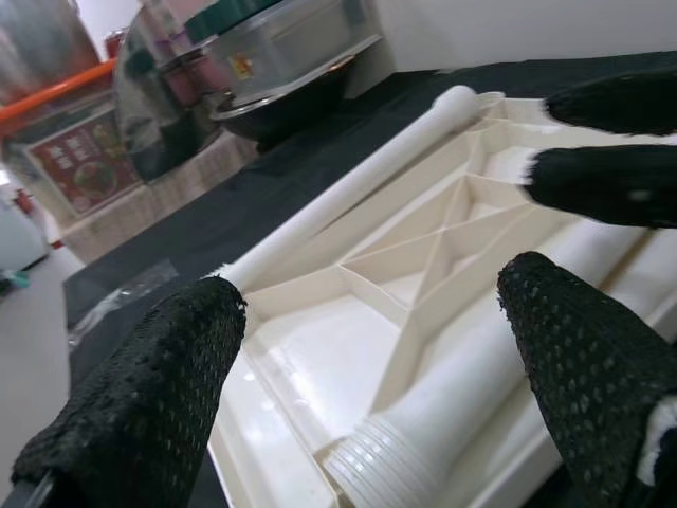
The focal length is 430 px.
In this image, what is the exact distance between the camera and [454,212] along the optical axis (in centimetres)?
38.9

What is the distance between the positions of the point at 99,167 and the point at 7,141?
0.169 metres

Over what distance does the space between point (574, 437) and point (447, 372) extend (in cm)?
13.8

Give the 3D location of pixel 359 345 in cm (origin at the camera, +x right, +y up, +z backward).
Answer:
(1.2, -6.7, -32.1)

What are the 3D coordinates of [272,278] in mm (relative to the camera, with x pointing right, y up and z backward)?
(-67, -22, -411)

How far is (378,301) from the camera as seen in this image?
33.3 centimetres

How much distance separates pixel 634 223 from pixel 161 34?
114.0cm

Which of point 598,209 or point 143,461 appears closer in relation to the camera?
point 143,461

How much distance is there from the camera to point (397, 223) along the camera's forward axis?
414 mm

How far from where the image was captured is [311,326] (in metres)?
0.365

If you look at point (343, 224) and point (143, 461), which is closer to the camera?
point (143, 461)

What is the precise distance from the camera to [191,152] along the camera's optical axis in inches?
41.71

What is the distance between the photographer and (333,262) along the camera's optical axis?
0.429 m

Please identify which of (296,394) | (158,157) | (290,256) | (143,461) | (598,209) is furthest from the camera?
(158,157)

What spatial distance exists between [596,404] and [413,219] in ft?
1.153

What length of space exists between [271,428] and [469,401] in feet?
0.419

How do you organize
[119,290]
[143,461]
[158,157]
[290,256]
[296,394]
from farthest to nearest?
[158,157] > [119,290] > [290,256] > [296,394] > [143,461]

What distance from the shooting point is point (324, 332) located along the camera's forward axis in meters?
0.351

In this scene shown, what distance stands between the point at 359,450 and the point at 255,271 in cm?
24.5

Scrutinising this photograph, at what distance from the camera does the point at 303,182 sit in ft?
2.047

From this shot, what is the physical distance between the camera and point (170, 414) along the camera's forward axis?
0.212 feet

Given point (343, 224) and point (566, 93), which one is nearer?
point (566, 93)

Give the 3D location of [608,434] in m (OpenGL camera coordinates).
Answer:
(0.039, -0.026, -0.062)
